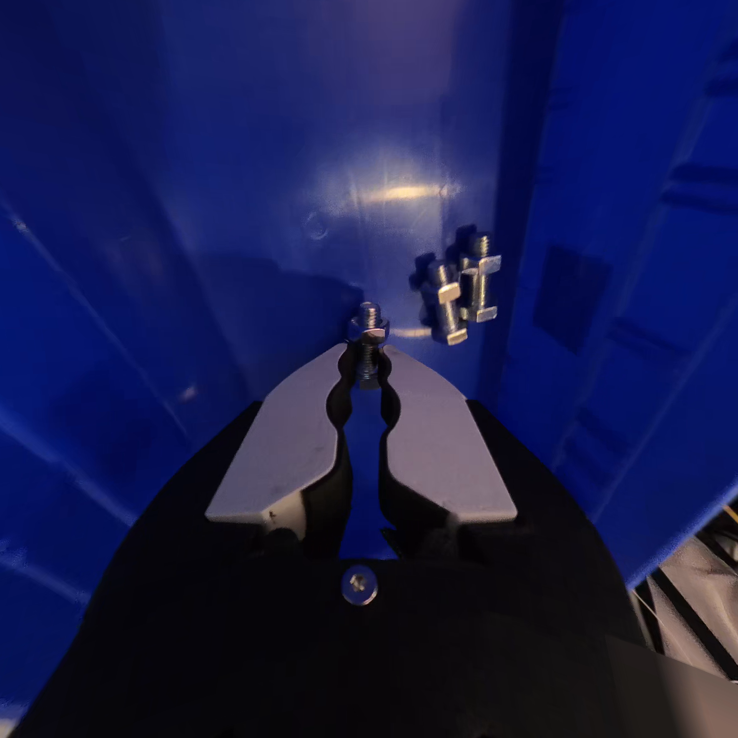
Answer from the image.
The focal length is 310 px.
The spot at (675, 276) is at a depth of 9.1 cm.
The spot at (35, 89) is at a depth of 8.4 cm.
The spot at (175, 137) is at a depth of 9.6 cm.
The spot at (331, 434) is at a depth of 8.3 cm.
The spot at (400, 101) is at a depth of 10.2 cm.
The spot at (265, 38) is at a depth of 8.7 cm.
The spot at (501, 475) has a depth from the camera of 7.2 cm.
